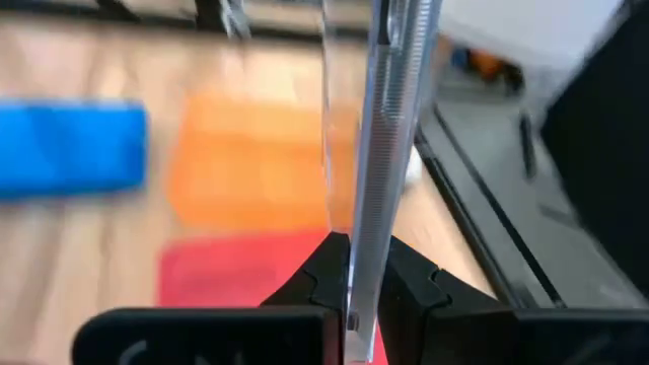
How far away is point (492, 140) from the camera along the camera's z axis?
216.5 centimetres

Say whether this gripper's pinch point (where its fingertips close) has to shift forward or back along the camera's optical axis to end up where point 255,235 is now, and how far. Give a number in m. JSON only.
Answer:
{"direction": "forward", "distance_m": 0.283}

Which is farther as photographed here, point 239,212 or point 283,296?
point 239,212

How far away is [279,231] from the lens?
437 millimetres

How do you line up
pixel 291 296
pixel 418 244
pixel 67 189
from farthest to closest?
pixel 418 244, pixel 67 189, pixel 291 296

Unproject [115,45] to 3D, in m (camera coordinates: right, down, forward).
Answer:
(-0.378, -0.250, 0.584)

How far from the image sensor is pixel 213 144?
19.75 inches

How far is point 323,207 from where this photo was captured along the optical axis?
48.1 centimetres

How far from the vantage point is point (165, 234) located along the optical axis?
0.397 metres

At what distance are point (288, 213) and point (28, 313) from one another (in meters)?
0.288

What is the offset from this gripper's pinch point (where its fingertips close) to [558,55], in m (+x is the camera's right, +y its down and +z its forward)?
(0.197, -0.134, 0.182)

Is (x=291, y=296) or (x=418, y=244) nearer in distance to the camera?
(x=291, y=296)

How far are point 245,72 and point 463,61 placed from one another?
271.3 cm

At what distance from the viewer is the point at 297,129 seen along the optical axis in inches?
21.25

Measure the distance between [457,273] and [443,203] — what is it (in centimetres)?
12.5

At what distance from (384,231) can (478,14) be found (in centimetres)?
25.8

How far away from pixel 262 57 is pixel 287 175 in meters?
0.312

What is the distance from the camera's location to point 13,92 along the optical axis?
1.525 ft

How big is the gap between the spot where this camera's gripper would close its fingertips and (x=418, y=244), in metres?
0.401

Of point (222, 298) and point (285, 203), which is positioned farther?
point (285, 203)

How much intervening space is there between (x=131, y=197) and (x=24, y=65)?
30.5 centimetres

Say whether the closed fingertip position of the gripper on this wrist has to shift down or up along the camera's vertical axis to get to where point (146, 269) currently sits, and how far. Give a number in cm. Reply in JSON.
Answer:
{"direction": "down", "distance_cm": 7.6}

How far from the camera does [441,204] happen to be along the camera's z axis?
548mm

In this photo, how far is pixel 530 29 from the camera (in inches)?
10.45

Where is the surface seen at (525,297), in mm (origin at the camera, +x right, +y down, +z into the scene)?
(288, 163, 470)

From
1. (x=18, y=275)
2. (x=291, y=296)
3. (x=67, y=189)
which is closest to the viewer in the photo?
(x=291, y=296)

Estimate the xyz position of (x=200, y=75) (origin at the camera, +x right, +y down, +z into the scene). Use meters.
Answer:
(-0.227, -0.197, 0.593)
